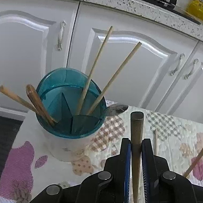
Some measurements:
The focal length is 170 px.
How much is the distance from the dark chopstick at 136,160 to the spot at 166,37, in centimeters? Roughly 51.2 cm
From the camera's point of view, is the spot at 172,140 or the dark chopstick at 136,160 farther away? The spot at 172,140
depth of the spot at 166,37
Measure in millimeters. Roughly 509 mm
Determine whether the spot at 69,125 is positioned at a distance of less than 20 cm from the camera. Nope
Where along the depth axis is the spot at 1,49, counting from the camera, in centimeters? Roughly 55.1 cm
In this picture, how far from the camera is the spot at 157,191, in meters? Roughly 0.065 m
